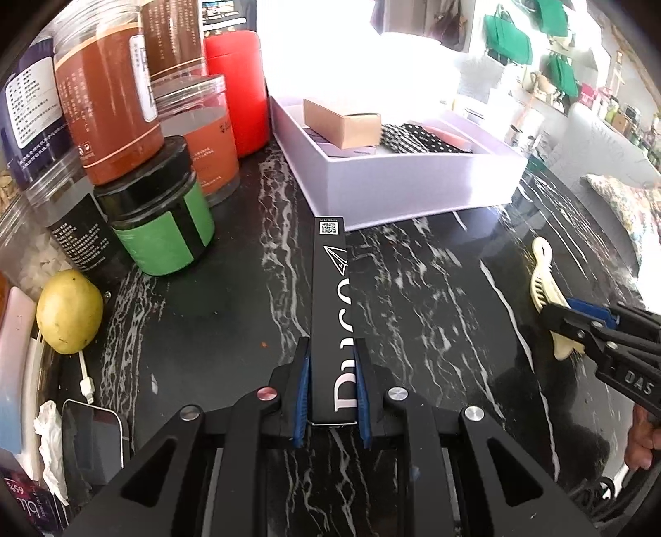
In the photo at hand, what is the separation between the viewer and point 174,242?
0.138 metres

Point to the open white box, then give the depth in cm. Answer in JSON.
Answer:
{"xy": [413, 189], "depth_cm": 17.3}

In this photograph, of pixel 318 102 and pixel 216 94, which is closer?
pixel 216 94

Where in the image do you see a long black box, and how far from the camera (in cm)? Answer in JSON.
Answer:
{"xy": [331, 288], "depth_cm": 12.2}

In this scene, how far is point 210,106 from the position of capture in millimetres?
144

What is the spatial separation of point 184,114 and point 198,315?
0.144 metres

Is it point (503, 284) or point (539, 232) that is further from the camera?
point (539, 232)

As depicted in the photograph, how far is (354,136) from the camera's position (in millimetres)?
211

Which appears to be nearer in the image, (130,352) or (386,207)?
(130,352)

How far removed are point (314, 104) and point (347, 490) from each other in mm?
322

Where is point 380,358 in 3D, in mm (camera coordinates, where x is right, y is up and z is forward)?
(27, -42, 128)

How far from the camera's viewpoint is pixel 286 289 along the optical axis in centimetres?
15.3

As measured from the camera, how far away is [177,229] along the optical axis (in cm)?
13.6

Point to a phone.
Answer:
(91, 438)

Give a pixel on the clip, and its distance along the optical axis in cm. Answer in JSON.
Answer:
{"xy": [543, 276], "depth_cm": 14.4}

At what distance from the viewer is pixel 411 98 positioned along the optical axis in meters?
0.308

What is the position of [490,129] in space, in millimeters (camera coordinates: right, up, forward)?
(217, 202, 245)

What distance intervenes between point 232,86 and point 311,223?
17.0cm

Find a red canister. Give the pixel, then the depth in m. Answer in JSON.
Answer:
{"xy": [236, 86], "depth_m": 0.186}

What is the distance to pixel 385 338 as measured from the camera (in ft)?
0.445

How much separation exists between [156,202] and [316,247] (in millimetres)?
98

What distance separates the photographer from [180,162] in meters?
0.119

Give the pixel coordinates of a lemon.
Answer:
(68, 316)
